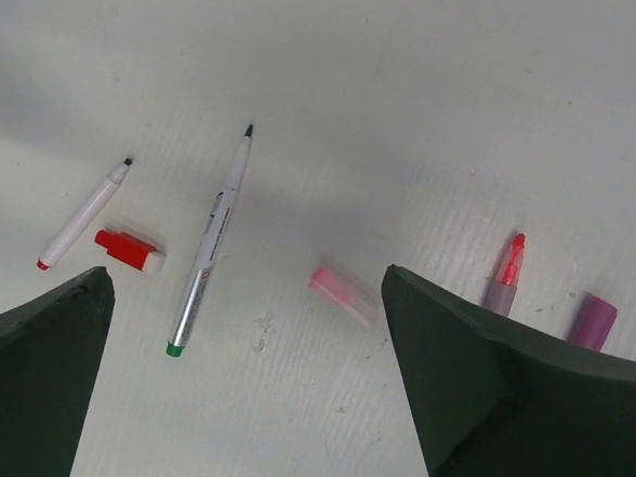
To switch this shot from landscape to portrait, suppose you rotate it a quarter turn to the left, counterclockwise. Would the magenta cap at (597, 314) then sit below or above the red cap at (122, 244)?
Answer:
above
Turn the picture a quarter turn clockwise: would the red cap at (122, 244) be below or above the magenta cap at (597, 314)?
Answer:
above
